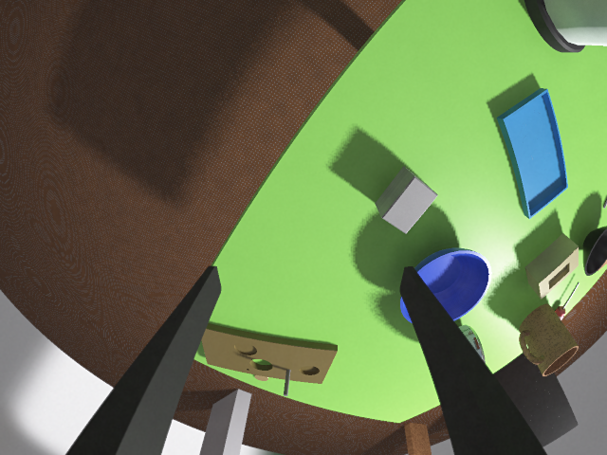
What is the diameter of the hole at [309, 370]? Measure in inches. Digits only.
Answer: 1.2
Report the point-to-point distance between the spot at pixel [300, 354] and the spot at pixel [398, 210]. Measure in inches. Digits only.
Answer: 9.2
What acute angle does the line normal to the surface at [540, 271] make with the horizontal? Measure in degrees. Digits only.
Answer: 0
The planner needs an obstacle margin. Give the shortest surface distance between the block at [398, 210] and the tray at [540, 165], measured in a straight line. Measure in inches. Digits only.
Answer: 3.6
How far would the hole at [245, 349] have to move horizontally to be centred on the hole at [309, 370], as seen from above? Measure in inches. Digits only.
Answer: 3.9
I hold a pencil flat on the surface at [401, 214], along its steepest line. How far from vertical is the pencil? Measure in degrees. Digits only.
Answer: 90
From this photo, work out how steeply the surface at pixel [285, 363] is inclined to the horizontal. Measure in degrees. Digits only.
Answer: 0
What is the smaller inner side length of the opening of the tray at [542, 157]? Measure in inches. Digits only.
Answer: 2.6
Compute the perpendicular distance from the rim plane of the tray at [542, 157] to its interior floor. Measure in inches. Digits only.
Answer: 0.3
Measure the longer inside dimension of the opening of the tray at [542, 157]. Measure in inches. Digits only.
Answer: 4.4
